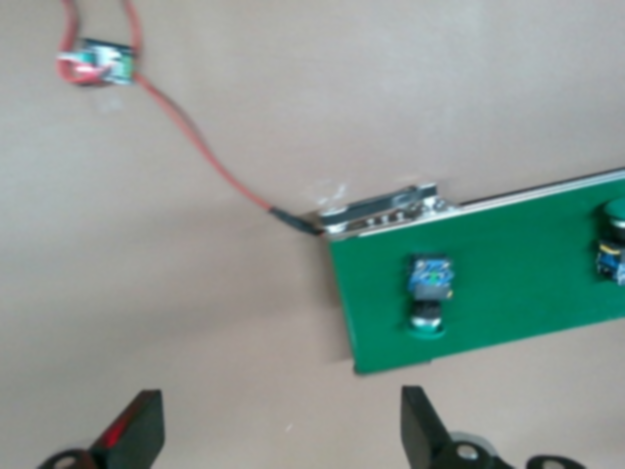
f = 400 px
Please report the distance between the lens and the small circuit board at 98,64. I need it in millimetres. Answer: 388 mm
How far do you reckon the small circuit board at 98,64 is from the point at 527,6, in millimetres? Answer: 426 mm
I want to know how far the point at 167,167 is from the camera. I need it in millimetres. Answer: 426 mm
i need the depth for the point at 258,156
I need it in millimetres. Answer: 428 mm
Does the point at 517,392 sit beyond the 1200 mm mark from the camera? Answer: no
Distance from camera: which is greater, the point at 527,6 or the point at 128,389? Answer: the point at 128,389
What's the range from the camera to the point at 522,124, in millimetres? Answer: 432 mm
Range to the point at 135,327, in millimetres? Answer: 467 mm
